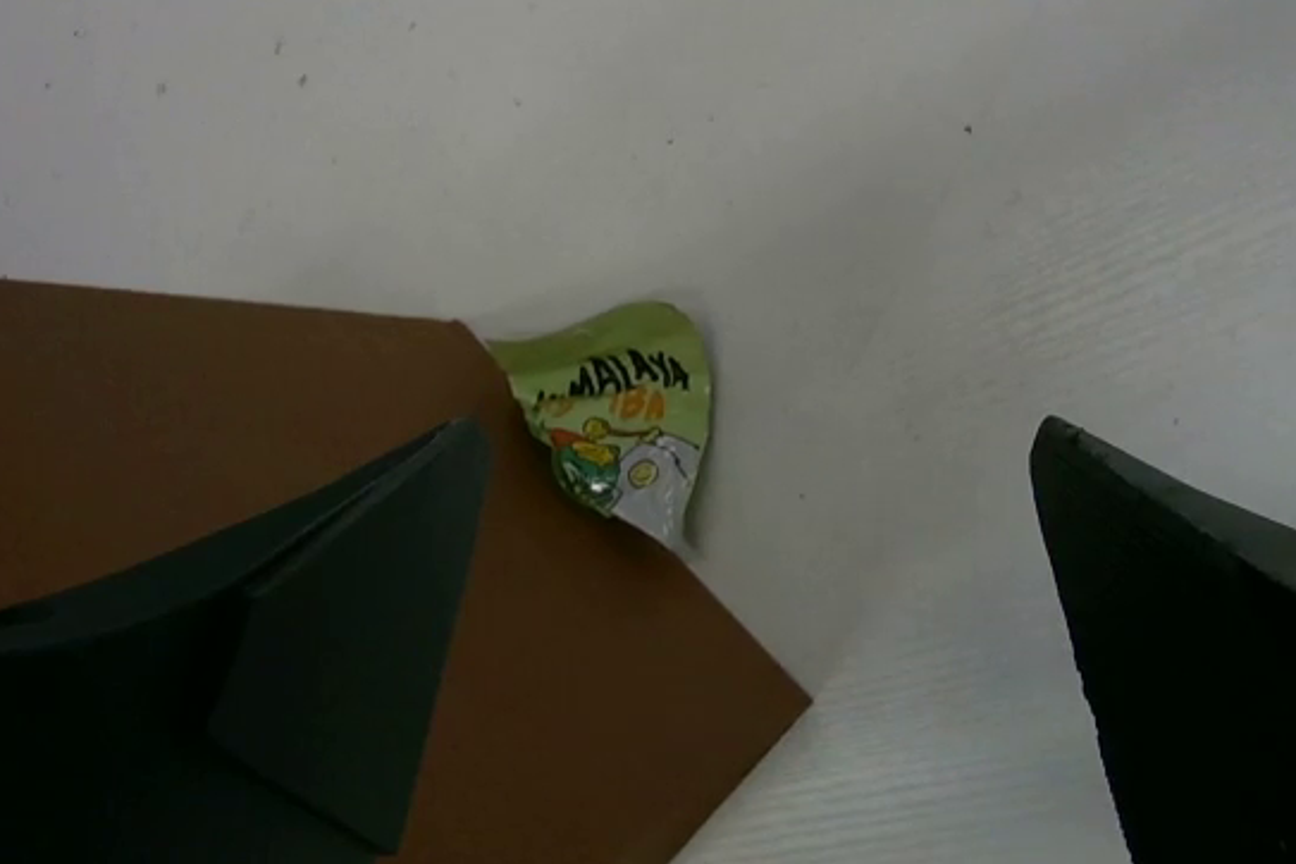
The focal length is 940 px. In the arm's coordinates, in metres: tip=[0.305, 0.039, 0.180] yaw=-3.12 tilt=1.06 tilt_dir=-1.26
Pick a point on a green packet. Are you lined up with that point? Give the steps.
Green packet: pixel (612, 390)
Where the gripper would land if lowered straight down: (993, 419)
Gap right in the picture ≈ -0.139 m
Gap up in the picture ≈ 0.010 m
Picture right, in the arm's axes = (cos(yaw), sin(yaw)) = (cos(-3.12), sin(-3.12)) = (-1.000, -0.022)
Picture up, in the arm's axes = (-sin(yaw), cos(yaw)) = (0.022, -1.000)
Move = gap right × picture right + gap up × picture up = -0.139 × (-1.000, -0.022) + 0.010 × (0.022, -1.000) = (0.139, -0.007) m
Target = tip + move = (0.305, 0.039) + (0.139, -0.007) = (0.444, 0.032) m
Length of the move = √(0.139² + (-0.007)²) = 0.139 m
Lined up (within 0.02 m)? 0.139 ≥ 0.02, so no
